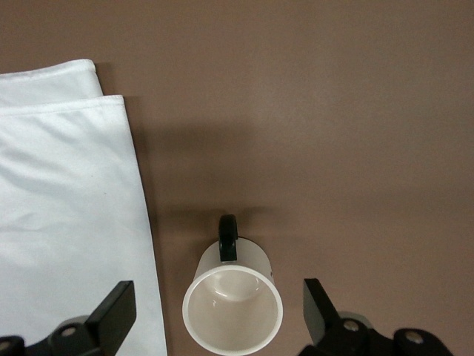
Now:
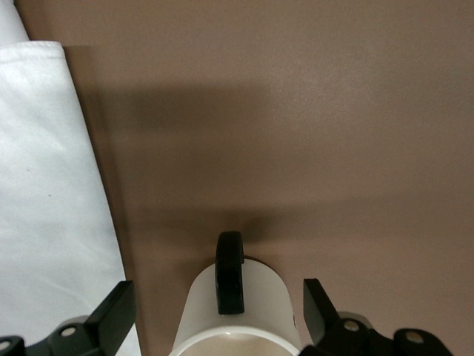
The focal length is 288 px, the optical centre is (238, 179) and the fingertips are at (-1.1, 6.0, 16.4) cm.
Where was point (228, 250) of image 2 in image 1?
[226, 223]
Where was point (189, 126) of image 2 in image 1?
[201, 148]
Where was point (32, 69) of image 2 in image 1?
[106, 111]
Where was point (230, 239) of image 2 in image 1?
[228, 218]
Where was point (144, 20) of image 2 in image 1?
[173, 80]
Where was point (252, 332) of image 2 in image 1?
[242, 269]
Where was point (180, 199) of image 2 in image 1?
[194, 197]
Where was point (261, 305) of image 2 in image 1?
[248, 260]
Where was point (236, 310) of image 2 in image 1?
[232, 258]
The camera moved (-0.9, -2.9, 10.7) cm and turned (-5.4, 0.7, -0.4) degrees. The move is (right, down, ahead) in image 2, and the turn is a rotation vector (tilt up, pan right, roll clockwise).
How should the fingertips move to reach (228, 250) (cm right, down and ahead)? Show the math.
Same point in image 1: (226, 223)
Lens distortion: small
Without the rotation = (226, 223) rotated by (5.4, -0.7, 0.4) degrees = (222, 195)
Parallax in y = 195 − 250 = -55 px
Pixels from centre = 195 − 179 = 16 px
Depth = (focal length × move down − pixels from centre × move ahead) ÷ parallax = (288 × (-2.9) − 16 × 10.7) ÷ (-55) = (-835.2 − 171.2) ÷ (-55) = -1006.4 ÷ (-55) = 18.3 cm
Right of the camera = (x − centre x) × depth ÷ focal length = (228 − 238) × 18.3 ÷ 288 = -0.6 cm
Down from the camera = (y − centre y) × depth ÷ focal length = (250 − 179) × 18.3 ÷ 288 = 4.5 cm
Offset = (right, down, depth) − fingertips = (-0.6, 4.5, 18.3) − (-1.1, 6.0, 16.4) = (0.5, -1.5, 1.9) cm
Between the fingers? no
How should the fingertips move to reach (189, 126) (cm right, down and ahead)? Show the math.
Same point in image 1: (201, 148)
Lens distortion: small
Without the rotation = (201, 148) rotated by (5.4, -0.7, 0.4) degrees = (197, 120)
Parallax in x = 197 − 189 = 8 px, too small to triangulate
Depth by eye ≈ 21.2 cm
Right of the camera = (x − centre x) × depth ÷ focal length = (189 − 238) × 21.2 ÷ 288 = -3.6 cm
Down from the camera = (y − centre y) × depth ÷ focal length = (126 − 179) × 21.2 ÷ 288 = -3.9 cm
Offset = (right, down, depth) − fingertips = (-3.6, -3.9, 21.2) − (-1.1, 6.0, 16.4) = (-2.5, -9.9, 4.8) cm
Between the fingers? no
